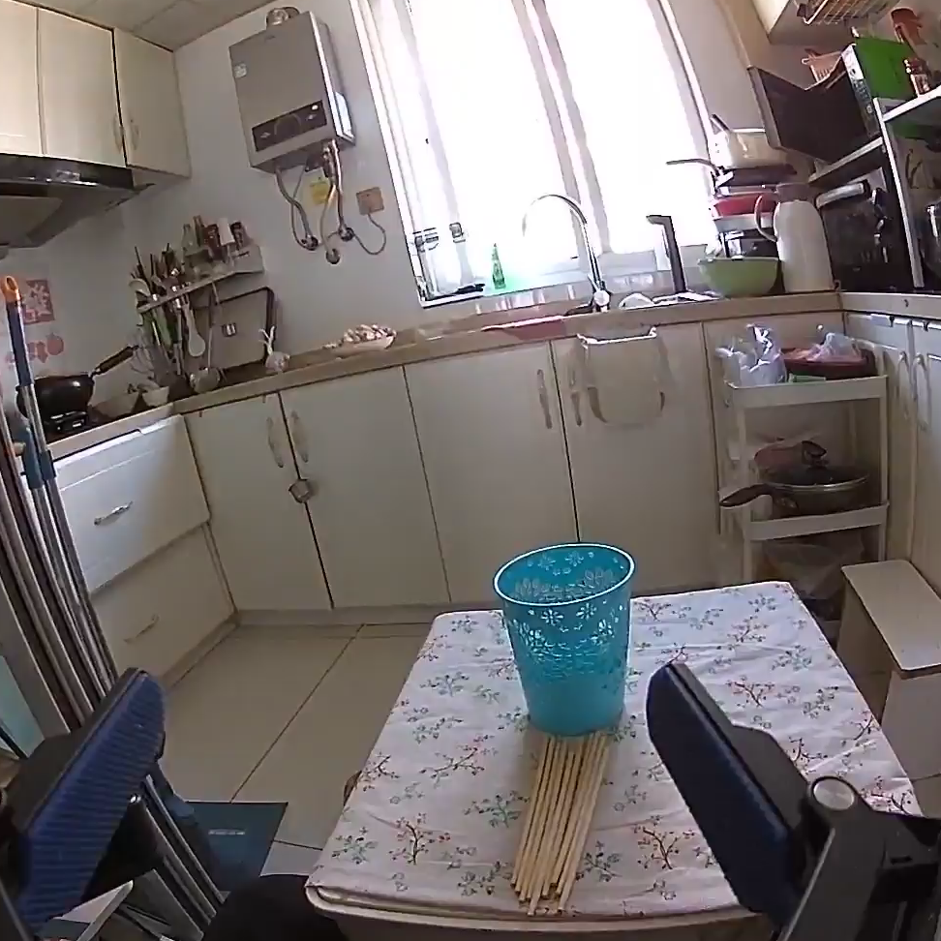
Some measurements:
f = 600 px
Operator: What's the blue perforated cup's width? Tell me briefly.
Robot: Roughly 4.2 in.
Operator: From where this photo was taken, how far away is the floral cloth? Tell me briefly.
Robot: About 18.7 in from the camera.
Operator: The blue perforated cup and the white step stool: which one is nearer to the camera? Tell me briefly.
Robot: The blue perforated cup is nearer.
